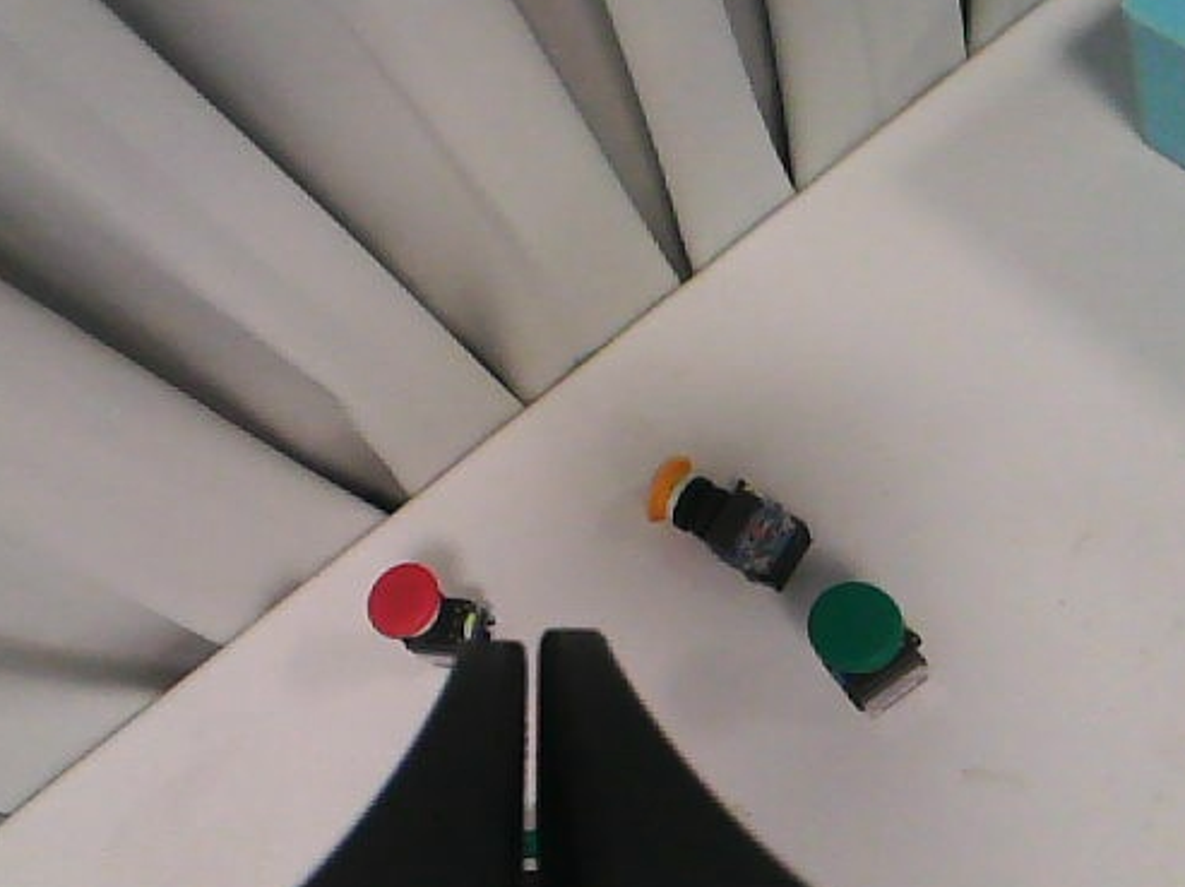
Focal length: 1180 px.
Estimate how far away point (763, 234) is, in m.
0.682
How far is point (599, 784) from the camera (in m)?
0.086
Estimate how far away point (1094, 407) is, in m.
0.566
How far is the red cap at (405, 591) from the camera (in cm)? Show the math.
True size ≈ 3.6 cm
Edge pixels: (405, 563), (405, 638)
Size in pixels = 638 − 563 = 75 px
Distance from the camera = focal length × true size ÷ size in pixels = 1180 × 3.6 ÷ 75 = 56.6 cm
